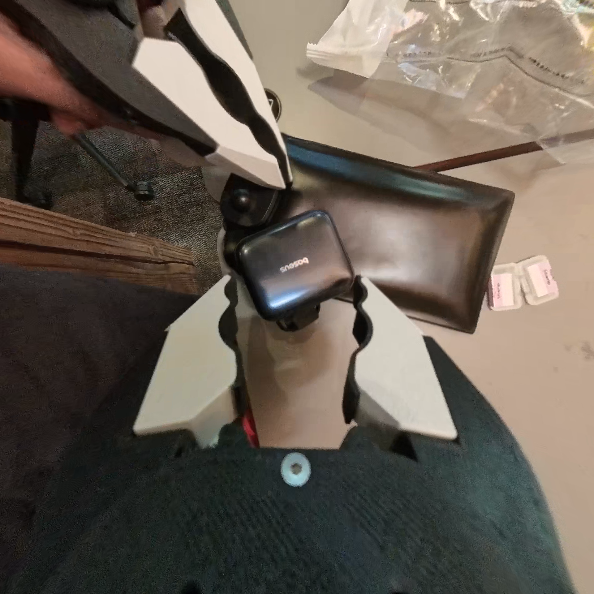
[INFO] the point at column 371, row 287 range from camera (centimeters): 11.8
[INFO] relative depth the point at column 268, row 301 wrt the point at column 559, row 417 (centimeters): -4.6
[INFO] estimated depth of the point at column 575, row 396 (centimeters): 20.5
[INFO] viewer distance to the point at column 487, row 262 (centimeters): 19.2
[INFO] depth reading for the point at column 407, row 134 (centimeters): 21.4
